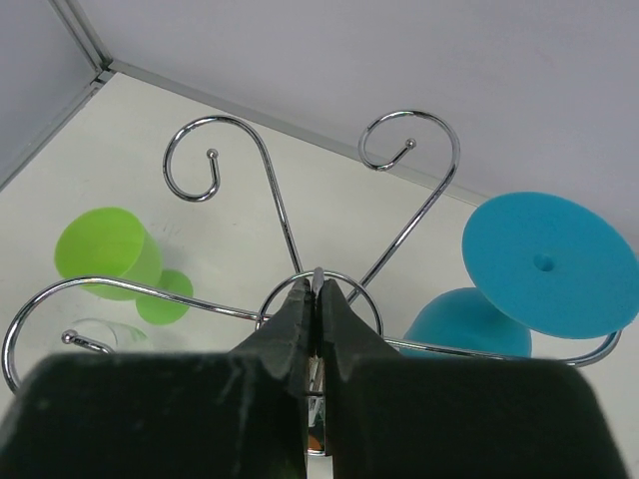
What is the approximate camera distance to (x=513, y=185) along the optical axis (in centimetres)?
55.1

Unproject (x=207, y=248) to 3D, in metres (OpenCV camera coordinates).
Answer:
(-0.159, 0.009, 0.543)

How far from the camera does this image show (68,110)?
678mm

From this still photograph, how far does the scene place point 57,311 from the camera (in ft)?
1.65

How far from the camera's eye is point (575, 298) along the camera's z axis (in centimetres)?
16.3

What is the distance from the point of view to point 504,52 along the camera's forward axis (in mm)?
400

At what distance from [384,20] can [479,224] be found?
1.124ft

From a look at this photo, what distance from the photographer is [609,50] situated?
1.173 feet

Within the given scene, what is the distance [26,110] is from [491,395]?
0.83 meters

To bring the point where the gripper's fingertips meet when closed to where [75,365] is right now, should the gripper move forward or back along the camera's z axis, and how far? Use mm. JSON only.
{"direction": "back", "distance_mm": 115}

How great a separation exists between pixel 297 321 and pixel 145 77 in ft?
2.43

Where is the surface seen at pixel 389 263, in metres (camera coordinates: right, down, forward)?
(0.094, 0.030, 0.534)

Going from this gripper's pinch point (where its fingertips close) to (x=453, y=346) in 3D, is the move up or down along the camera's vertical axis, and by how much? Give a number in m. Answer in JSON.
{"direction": "down", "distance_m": 0.043}

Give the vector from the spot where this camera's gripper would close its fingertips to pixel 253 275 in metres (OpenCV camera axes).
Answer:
(-0.090, 0.028, 0.376)

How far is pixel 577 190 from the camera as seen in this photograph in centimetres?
50.9

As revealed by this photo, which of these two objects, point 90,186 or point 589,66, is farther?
point 90,186

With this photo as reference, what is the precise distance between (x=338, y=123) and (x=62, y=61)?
1.650 feet

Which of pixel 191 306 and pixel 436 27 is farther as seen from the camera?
pixel 191 306

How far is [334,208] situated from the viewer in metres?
0.57

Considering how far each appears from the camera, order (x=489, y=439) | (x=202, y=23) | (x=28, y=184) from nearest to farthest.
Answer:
(x=489, y=439) < (x=202, y=23) < (x=28, y=184)

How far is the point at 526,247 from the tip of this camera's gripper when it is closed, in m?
0.10

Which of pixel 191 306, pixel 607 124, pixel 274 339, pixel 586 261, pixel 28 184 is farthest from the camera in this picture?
pixel 28 184

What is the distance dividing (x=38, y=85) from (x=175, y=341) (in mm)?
517

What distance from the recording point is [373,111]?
1.800 ft

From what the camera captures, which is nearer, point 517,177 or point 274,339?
point 274,339

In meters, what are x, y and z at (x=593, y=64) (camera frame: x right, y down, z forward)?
(0.264, -0.172, 0.373)

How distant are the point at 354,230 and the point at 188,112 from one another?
35.0 cm
